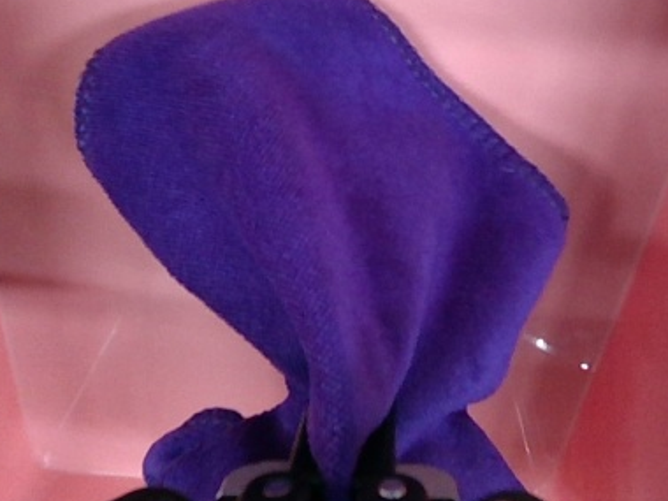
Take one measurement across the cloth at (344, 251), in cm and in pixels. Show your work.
Actual span ≈ 8.9 cm
Edge pixels: (185, 284), (564, 207)
Span in pixels = √((564 - 185)² + (284 - 207)²) = 387 px
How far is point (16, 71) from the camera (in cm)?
18.6
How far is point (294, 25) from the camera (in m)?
0.159
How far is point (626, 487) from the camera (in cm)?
22.1
